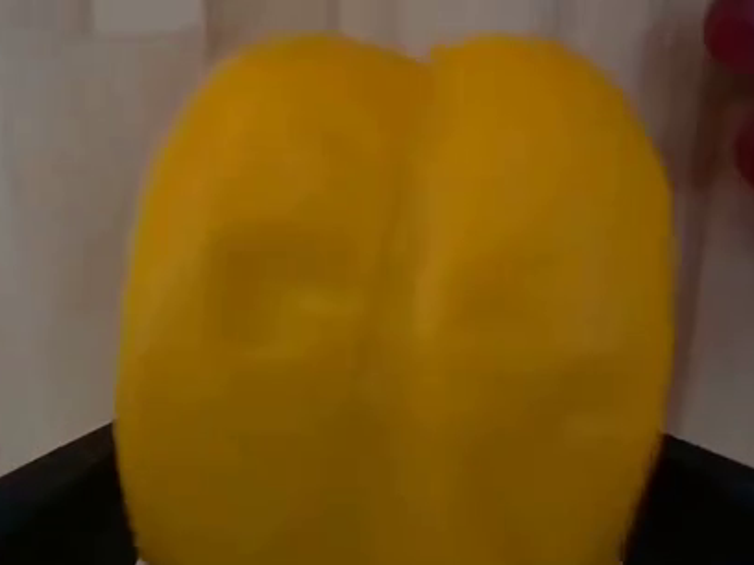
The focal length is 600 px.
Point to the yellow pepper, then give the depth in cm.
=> (392,351), 7 centimeters
